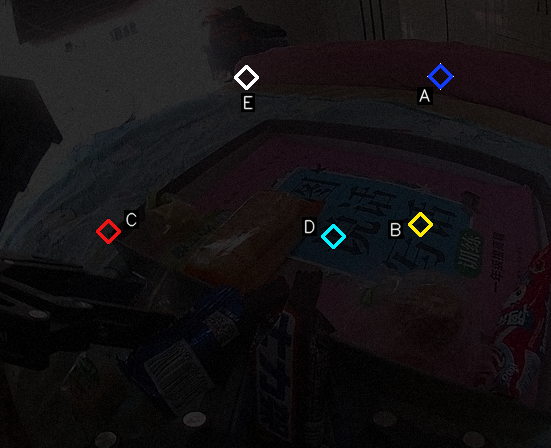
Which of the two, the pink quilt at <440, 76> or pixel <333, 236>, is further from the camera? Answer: the pink quilt at <440, 76>
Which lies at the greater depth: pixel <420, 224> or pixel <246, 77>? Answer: pixel <246, 77>
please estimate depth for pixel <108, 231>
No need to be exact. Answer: 274 millimeters
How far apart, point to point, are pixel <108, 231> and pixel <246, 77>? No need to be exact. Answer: 577 millimeters
